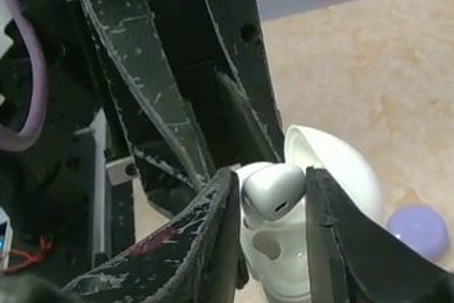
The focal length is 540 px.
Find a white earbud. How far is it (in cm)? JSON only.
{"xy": [273, 190], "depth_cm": 14.9}
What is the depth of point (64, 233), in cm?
47.8
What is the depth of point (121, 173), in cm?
22.6
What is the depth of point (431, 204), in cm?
47.5
